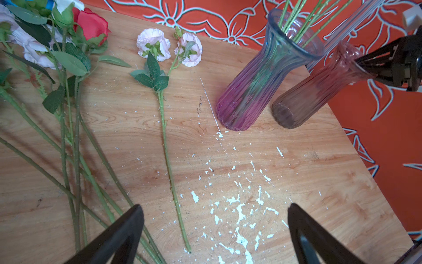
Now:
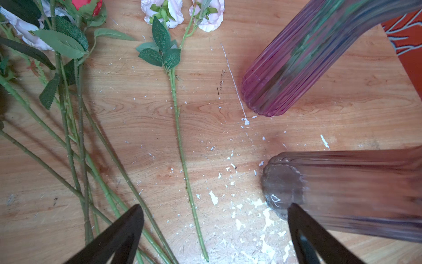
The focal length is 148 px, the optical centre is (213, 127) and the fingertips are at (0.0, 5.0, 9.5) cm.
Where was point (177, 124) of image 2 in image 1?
[164, 134]
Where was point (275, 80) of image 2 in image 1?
[239, 103]
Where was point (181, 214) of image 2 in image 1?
[166, 211]
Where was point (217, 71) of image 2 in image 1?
[197, 96]
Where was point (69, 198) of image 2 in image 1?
[55, 199]
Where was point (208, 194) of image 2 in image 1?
[190, 193]
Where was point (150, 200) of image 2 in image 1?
[137, 200]
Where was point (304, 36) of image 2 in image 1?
[256, 74]
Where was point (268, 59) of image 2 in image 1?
[234, 89]
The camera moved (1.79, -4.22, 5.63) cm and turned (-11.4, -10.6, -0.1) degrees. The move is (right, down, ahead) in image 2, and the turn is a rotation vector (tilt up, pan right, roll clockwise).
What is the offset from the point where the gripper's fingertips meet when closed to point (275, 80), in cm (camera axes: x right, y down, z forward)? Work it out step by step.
In image 1: (239, 103)
Lens distortion: small, but non-square pixels can throw off triangulation
Depth ≈ 22.0 cm
Right of the camera ≈ 9.3 cm
Down from the camera ≈ -6.6 cm
From the fingertips = (right, down, depth) - fingertips = (9.3, -6.6, 22.0) - (0.0, 5.0, 9.5) = (9.3, -11.6, 12.5) cm
Between the fingers? no
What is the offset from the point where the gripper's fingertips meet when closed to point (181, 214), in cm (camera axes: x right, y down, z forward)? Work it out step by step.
In image 1: (166, 211)
Lens distortion: small
Without the rotation = (166, 211) rotated by (11.4, 10.6, 0.1) degrees = (197, 173)
Disparity in y = 173 - 214 = -41 px
Pixels from centre = 173 - 127 = 46 px
Depth = (focal length × move down - pixels from centre × move ahead) / disparity = (148 × (-4.22) - 46 × 5.63) / (-41) = (-624.56 - 258.98) / (-41) = -883.54 / (-41) = 21.5 cm
Right of the camera ≈ -4.7 cm
Down from the camera ≈ 11.7 cm
From the fingertips = (right, down, depth) - fingertips = (-4.7, 11.7, 21.5) - (0.0, 5.0, 9.5) = (-4.7, 6.7, 12.0) cm
Between the fingers? no
